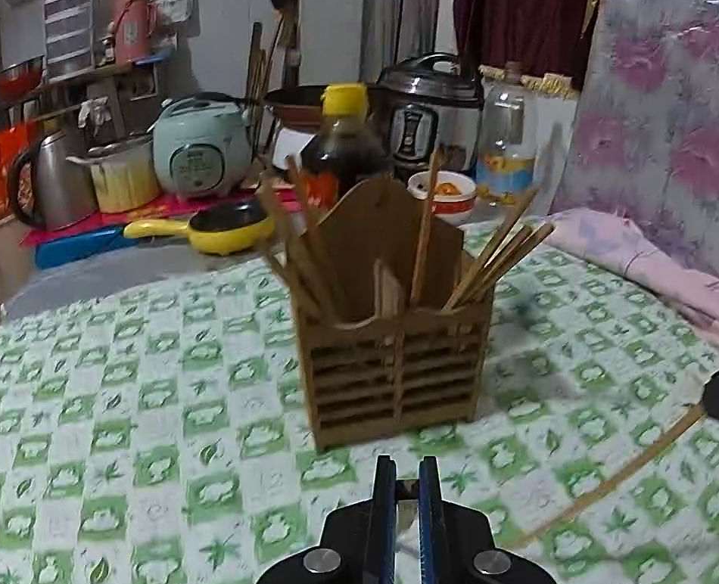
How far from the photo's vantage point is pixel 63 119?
1669mm

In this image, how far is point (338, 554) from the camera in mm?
73

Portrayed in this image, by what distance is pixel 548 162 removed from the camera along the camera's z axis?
2.944 ft

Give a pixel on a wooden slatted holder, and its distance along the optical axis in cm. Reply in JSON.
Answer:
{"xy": [398, 361], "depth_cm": 33.6}

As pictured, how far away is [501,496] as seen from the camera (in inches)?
12.17

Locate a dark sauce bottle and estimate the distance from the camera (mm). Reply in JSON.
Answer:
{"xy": [345, 142], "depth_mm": 344}

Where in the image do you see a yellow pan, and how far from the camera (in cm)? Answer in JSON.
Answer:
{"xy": [224, 229], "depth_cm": 70.8}

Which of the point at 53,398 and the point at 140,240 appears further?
the point at 140,240

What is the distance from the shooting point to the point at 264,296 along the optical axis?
581 millimetres

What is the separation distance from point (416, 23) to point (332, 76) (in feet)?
1.903

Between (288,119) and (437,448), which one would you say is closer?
(437,448)

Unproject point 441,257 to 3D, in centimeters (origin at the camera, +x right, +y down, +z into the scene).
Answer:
(6.6, -2.8, 37.2)

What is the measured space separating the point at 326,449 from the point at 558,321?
319 millimetres

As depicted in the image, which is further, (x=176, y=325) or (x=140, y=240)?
(x=140, y=240)

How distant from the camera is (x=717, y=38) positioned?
1.377ft

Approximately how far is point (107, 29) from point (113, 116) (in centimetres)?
46.6

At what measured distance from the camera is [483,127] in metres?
0.811

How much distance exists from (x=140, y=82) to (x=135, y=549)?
6.847 feet

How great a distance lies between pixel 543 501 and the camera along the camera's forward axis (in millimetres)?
301

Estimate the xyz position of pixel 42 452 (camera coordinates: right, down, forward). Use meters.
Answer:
(-0.307, 0.137, 0.348)
